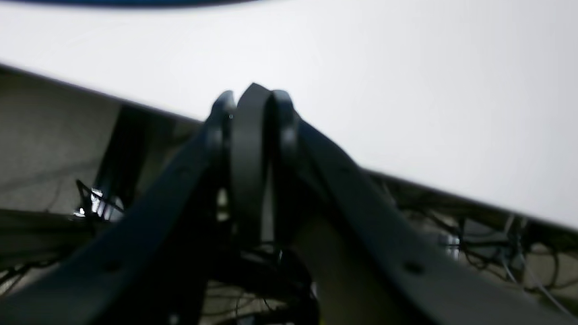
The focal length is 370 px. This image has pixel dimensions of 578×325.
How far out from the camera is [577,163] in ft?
0.74

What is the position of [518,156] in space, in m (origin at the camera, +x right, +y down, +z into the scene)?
(0.134, -0.004, 0.218)

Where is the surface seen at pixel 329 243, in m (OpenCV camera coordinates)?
(0.008, 0.017, 0.079)

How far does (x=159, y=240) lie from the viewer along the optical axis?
0.209 ft

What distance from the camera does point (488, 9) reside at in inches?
9.01

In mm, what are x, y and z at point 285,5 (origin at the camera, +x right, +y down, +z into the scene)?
(-2, -89, 205)

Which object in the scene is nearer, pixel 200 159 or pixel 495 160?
pixel 200 159

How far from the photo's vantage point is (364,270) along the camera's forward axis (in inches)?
2.54

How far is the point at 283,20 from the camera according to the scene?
0.665 feet

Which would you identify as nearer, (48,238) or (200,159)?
(200,159)

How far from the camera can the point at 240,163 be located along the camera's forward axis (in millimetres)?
91

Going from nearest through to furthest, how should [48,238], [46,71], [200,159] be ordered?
[200,159] < [46,71] < [48,238]

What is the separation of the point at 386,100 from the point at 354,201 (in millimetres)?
145

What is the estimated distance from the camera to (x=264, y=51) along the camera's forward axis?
0.651 ft

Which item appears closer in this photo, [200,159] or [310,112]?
[200,159]

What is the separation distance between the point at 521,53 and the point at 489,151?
0.230 ft

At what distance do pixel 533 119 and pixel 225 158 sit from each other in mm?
211

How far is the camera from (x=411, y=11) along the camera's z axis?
218 mm

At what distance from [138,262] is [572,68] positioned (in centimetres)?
28.2

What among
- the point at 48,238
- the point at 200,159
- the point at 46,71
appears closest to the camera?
the point at 200,159

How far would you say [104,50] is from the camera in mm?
187

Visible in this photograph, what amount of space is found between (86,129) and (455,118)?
908 mm

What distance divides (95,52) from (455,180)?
8.06 inches
